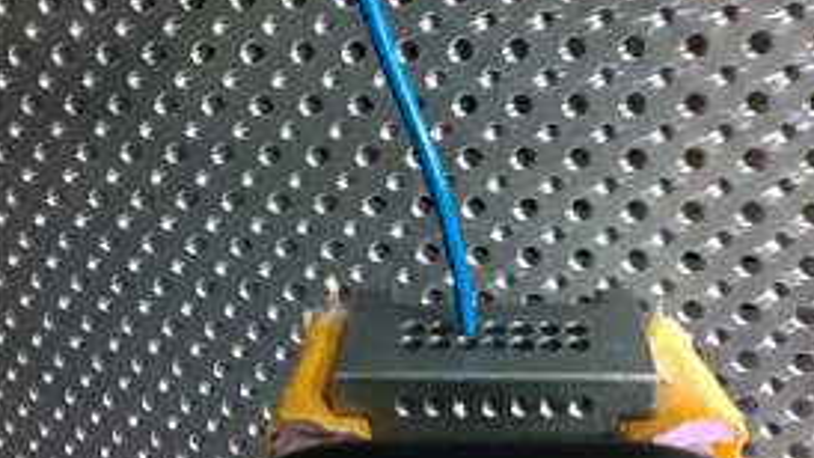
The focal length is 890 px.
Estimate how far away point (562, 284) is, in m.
0.346
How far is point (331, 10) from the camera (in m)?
0.319
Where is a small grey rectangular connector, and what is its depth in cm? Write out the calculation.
Position in the image: (551, 376)
Edge pixels: (337, 365), (655, 369)
Apparent size = √((655 − 337)² + (369 − 365)²) = 318 px
Real size ≈ 4.3 cm
Distance = focal length × real size ÷ apparent size = 890 × 4.3 ÷ 318 = 12.0 cm
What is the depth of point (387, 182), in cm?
34.2
